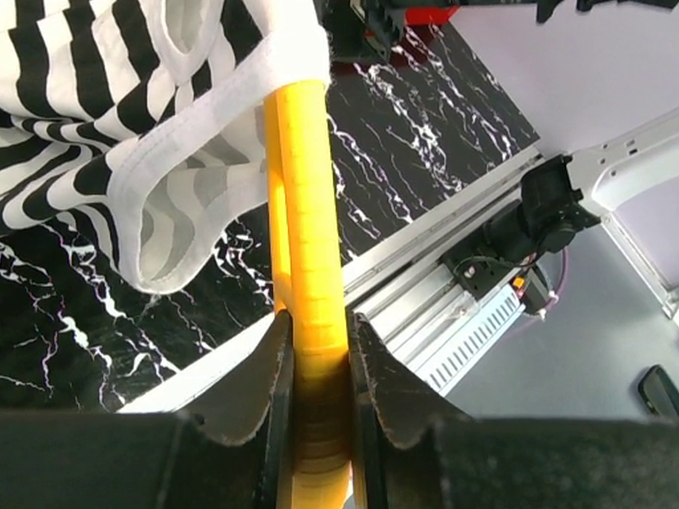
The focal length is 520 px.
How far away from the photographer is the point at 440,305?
597 millimetres

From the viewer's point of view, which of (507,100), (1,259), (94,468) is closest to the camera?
(94,468)

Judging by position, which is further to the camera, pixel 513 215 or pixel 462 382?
pixel 513 215

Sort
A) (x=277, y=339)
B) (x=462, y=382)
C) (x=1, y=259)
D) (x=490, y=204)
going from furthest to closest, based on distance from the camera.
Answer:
(x=490, y=204)
(x=462, y=382)
(x=1, y=259)
(x=277, y=339)

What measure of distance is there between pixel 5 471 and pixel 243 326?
0.448 m

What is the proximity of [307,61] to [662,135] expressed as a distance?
49.4cm

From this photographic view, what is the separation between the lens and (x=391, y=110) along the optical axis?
706mm

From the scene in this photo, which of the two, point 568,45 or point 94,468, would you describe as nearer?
point 94,468

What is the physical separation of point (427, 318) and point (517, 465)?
555 mm

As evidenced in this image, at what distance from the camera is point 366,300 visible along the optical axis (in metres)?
0.553

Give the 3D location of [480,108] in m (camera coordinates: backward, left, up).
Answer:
(-0.818, -0.224, 0.233)

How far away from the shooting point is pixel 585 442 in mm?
33

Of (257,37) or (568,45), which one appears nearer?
(257,37)

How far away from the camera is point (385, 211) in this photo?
0.619 m

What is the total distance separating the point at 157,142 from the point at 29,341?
319mm

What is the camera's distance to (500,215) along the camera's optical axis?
2.160ft

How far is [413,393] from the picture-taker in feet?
0.283

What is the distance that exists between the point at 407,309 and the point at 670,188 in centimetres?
51.9

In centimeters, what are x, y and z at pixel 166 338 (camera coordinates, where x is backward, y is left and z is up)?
(-43.3, 14.6, -7.1)

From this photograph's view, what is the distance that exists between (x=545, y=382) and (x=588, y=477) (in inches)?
25.74

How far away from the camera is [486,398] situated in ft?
1.876

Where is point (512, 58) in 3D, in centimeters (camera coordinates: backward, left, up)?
(-86.4, -29.1, 33.0)

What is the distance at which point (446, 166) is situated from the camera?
0.712 meters
